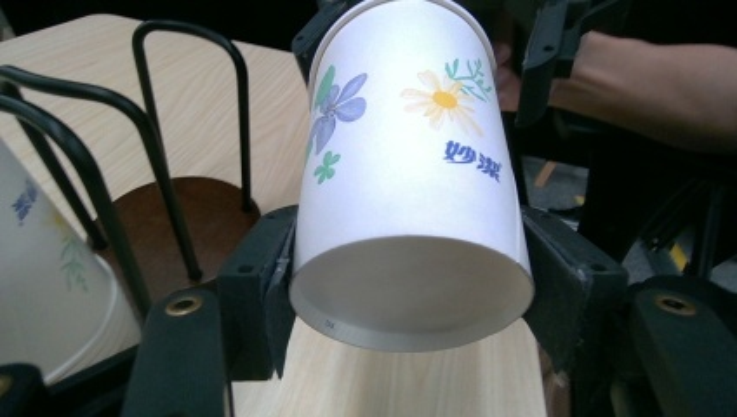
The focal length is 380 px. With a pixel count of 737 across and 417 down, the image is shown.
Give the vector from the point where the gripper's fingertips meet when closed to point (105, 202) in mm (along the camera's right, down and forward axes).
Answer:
(-108, -10, 26)

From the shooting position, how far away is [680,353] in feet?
0.161

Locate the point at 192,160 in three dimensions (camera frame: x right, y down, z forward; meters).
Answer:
(-0.152, -0.041, 0.323)

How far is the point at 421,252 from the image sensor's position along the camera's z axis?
0.207ft

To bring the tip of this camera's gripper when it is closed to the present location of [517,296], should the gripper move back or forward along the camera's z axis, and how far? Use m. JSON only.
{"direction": "back", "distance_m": 0.041}

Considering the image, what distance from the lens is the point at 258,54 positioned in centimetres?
51.0

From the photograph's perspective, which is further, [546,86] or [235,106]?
[235,106]

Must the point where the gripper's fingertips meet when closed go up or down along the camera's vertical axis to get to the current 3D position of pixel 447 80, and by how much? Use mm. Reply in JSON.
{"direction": "up", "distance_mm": 35}

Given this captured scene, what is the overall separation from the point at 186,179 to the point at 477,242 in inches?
10.88

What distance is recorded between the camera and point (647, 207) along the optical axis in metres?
0.405

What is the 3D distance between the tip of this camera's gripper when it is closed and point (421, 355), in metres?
0.134

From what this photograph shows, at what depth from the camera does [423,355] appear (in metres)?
0.220

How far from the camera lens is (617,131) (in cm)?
36.2

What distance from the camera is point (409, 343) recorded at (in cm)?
9.0

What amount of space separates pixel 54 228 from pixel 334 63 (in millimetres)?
112

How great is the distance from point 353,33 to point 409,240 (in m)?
0.063

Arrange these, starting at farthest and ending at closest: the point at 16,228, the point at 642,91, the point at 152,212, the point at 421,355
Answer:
the point at 642,91 → the point at 152,212 → the point at 421,355 → the point at 16,228

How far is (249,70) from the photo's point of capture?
0.471m

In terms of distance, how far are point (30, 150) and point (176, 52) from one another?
0.233 metres

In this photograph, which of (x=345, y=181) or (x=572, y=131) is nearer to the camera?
(x=345, y=181)

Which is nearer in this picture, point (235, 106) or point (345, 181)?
point (345, 181)

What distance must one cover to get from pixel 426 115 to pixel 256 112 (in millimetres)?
359

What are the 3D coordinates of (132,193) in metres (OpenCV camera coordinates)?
(-0.168, -0.011, 0.268)

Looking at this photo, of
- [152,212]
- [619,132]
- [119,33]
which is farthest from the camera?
[119,33]

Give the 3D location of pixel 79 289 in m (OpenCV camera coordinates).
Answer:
(-0.106, 0.029, 0.136)

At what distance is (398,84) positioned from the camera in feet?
0.262

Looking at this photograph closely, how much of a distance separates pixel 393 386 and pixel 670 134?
0.296m
